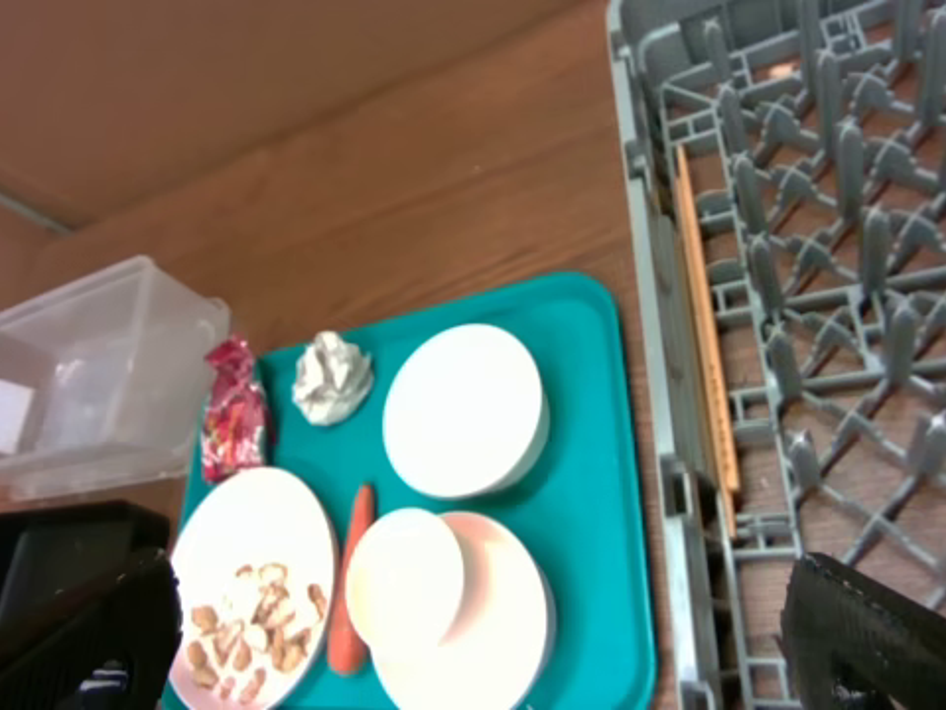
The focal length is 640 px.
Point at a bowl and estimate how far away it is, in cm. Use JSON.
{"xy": [403, 578], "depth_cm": 35.1}
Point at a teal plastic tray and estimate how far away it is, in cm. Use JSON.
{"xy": [570, 509], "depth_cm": 41.3}
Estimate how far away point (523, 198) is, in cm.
53.8
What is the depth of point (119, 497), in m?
0.647
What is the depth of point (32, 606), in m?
0.645
